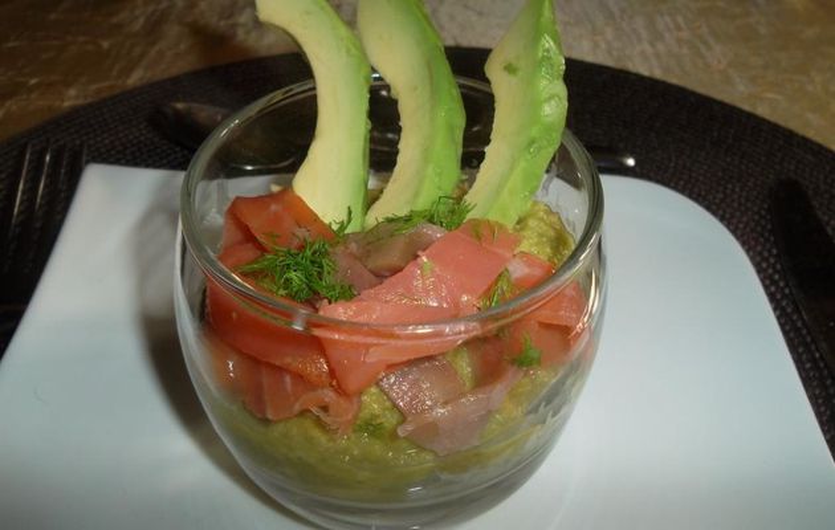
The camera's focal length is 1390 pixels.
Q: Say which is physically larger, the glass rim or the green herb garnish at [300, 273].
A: glass rim
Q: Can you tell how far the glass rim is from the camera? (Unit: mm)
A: 230
